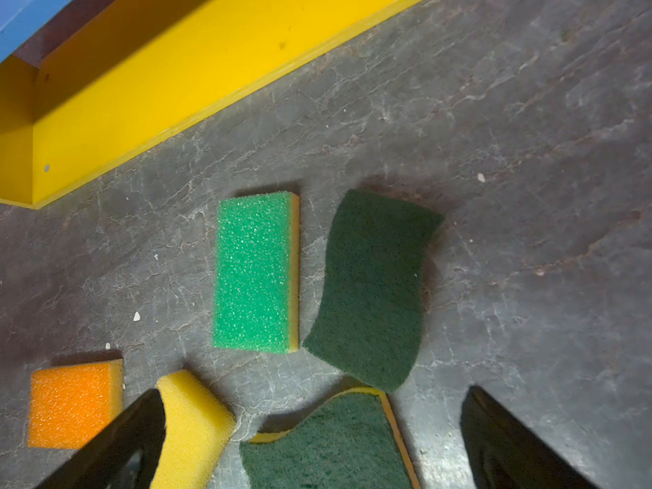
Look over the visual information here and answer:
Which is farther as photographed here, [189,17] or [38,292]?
[38,292]

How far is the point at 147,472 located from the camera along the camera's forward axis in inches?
3.35

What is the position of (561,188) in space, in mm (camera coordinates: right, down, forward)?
(143, -32, 194)

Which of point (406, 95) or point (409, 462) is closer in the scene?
point (409, 462)

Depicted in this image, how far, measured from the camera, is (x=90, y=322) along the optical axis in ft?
1.06

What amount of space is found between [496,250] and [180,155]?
29.2 centimetres

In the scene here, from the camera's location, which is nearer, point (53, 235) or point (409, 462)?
point (409, 462)

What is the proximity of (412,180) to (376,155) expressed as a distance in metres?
0.03

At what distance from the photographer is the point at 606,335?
0.590 ft

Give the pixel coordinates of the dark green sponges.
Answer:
(374, 289)

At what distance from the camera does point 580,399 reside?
18.1cm

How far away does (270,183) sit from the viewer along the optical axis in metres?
0.27

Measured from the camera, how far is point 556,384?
0.18m

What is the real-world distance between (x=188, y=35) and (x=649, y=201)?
38.8 centimetres

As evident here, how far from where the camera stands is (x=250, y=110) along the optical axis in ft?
0.92

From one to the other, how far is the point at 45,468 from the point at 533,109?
545mm

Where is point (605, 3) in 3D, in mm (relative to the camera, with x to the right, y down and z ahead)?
(174, -141, 197)

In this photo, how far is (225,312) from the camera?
0.24 m
